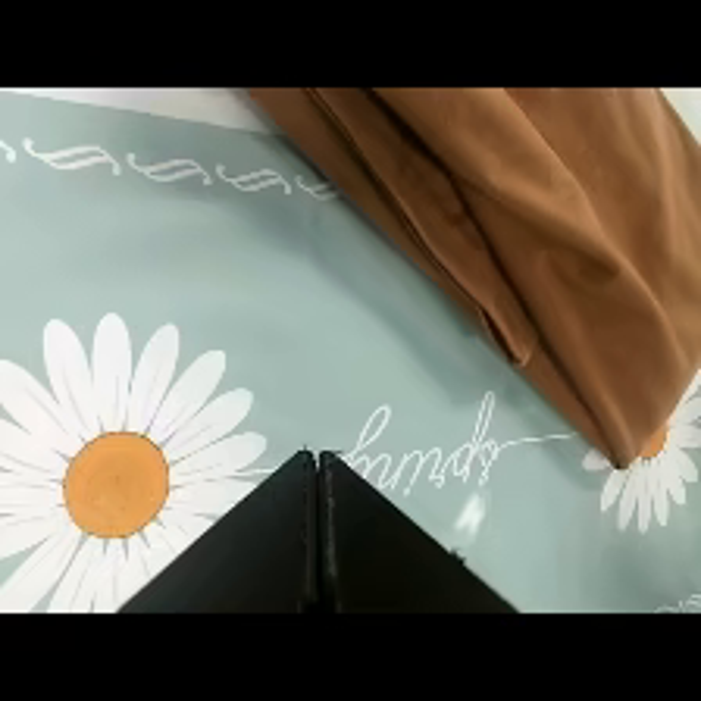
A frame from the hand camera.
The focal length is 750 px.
So how far away from us is point <452, 208> in this picture (mm)? Answer: 335
what's the real distance point <633, 158> to point <76, 167>
Measure in mm. Answer: 282
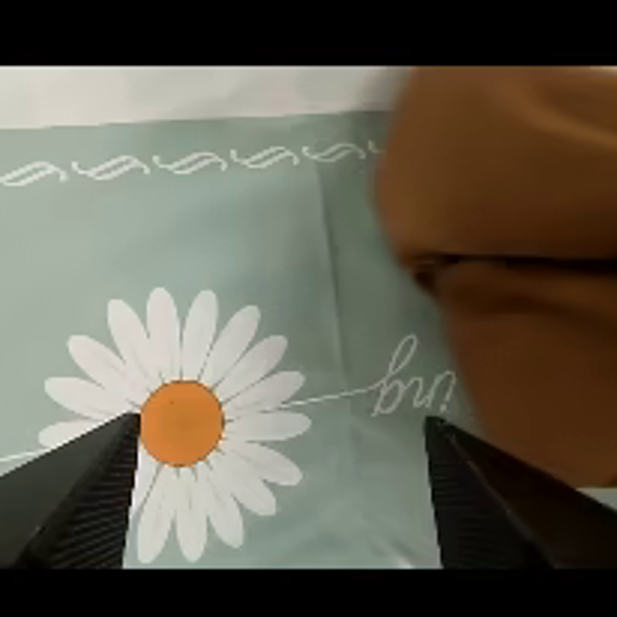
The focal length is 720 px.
So how far away from us is point <220, 453> in this picture (mm)? Answer: 318
what's the real distance point <330, 304> to point <25, 537>
Measure in mm. Answer: 271
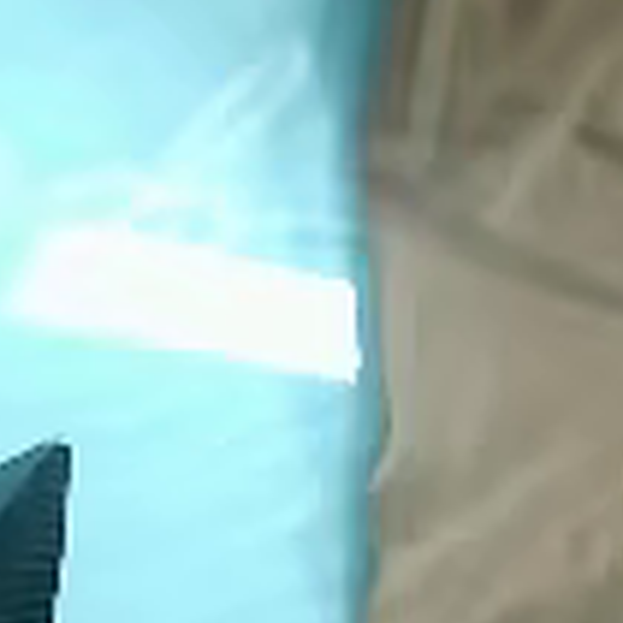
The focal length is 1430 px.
So how far away from us is point <341, 133> in this picture (mm)? Answer: 226
what's the real distance point <38, 38> to point <513, 554>
Measure in mm. Answer: 164
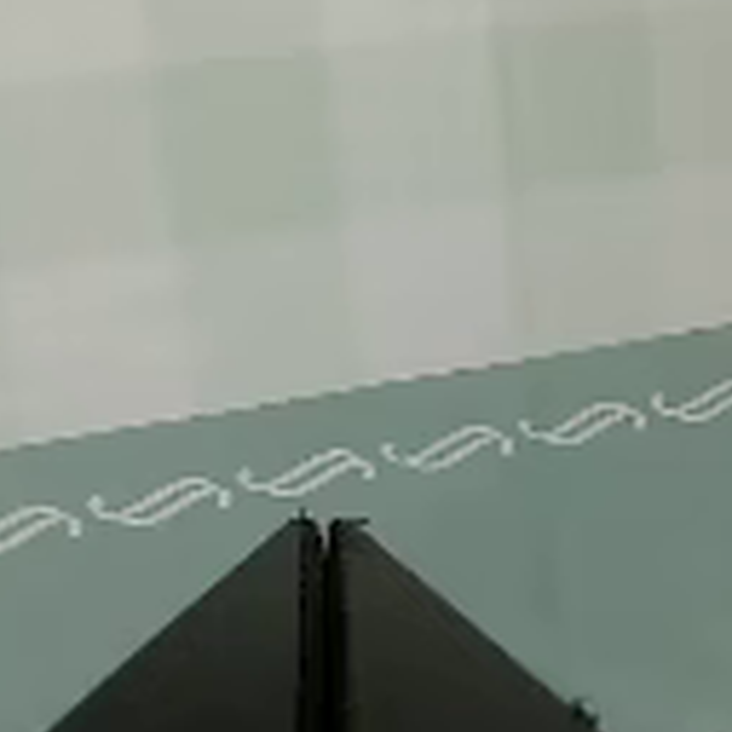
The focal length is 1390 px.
So how far away from us is point <515, 239> in this picture (mm)? Answer: 326
what's the real distance point <608, 60> to point <383, 435>
Measure in mm. Answer: 102
